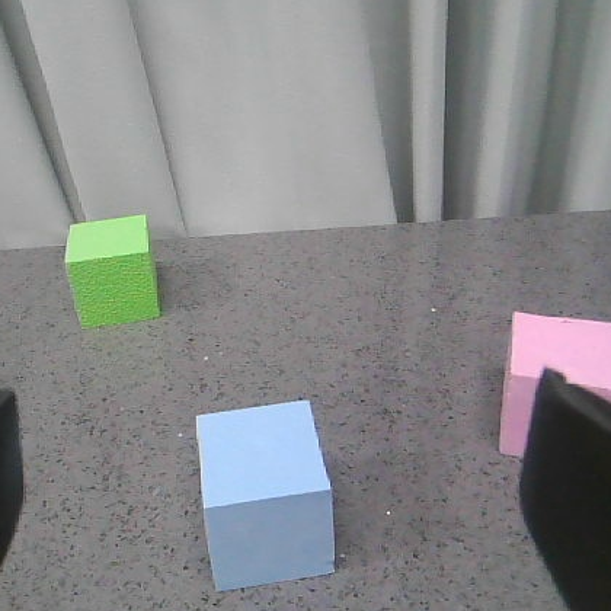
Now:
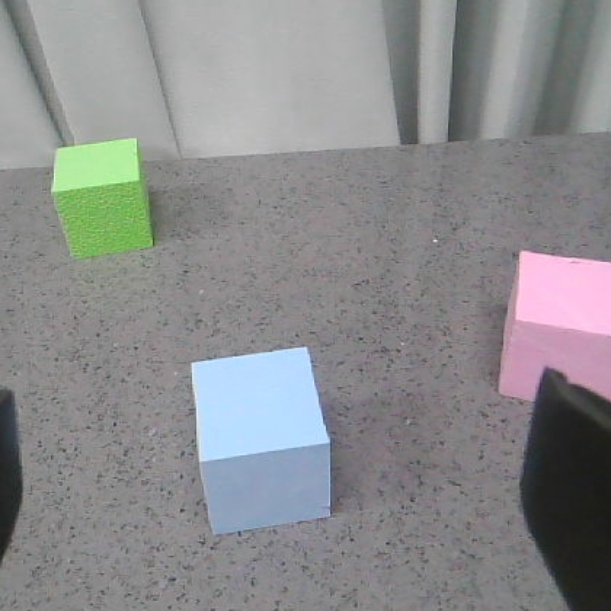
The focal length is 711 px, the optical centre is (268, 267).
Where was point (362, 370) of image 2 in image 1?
[364, 431]
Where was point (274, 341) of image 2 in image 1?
[277, 404]
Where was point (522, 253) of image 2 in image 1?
[516, 314]
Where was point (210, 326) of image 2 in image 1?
[214, 390]
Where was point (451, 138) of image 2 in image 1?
[446, 218]
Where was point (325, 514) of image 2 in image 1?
[328, 570]
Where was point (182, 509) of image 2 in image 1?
[185, 567]
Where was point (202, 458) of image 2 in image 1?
[206, 508]
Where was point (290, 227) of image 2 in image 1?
[292, 298]
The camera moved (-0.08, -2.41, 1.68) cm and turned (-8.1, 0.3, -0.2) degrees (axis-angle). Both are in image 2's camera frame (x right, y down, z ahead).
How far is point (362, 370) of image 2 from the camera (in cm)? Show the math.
Same point in image 1: (364, 431)
Lens distortion: small
Without the rotation = (364, 431) rotated by (8.1, -0.3, 0.2) degrees = (358, 328)
Disparity in y = 328 - 370 = -42 px
Pixels from centre = 328 - 267 = 61 px
Depth = (focal length * move down - pixels from centre * move ahead) / disparity = (711 * (-2.41) - 61 * 1.68) / (-42) = (-1713.51 - 102.48) / (-42) = -1815.99 / (-42) = 43.2 cm
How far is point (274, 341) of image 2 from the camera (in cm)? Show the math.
Same point in image 1: (277, 404)
Lens distortion: small
Without the rotation = (277, 404) rotated by (8.1, -0.3, 0.2) degrees = (273, 302)
Disparity in y = 302 - 341 = -39 px
Pixels from centre = 302 - 267 = 35 px
Depth = (focal length * move down - pixels from centre * move ahead) / disparity = (711 * (-2.41) - 35 * 1.68) / (-39) = (-1713.51 - 58.8) / (-39) = -1772.31 / (-39) = 45.4 cm
